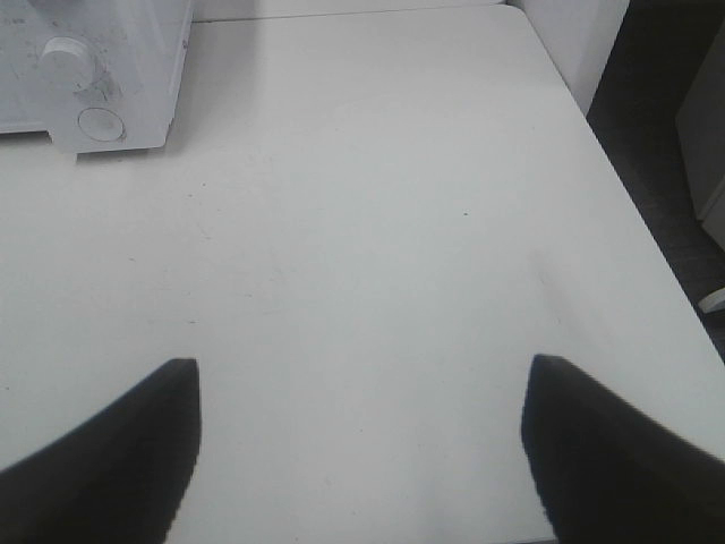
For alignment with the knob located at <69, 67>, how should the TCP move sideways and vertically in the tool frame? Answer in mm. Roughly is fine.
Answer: 207 millimeters to the left and 49 millimeters up should do it.
